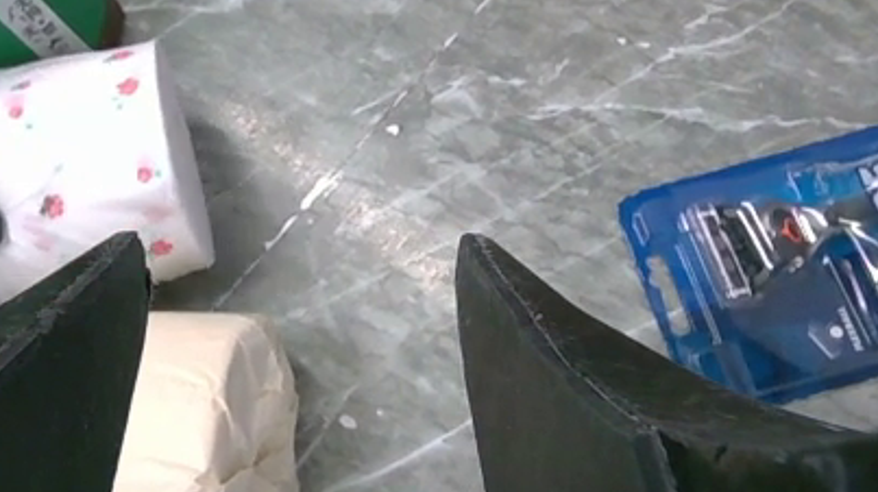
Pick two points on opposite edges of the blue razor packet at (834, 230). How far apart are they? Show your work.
Actual span ≈ 10.2 cm
Opposite edges: (810, 143), (876, 376)
Span in pixels = √((876 - 810)² + (376 - 143)²) = 242 px
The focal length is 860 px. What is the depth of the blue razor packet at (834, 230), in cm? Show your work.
Depth = focal length · actual span / span in pixels = 860 · 10.2 / 242 = 36.2 cm
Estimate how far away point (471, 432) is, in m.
0.375
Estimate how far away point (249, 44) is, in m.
0.466
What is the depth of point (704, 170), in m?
0.394
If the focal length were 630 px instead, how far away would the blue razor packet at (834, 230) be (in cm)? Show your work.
Depth = focal length · actual span / span in pixels = 630 · 10.2 / 242 = 26.6 cm
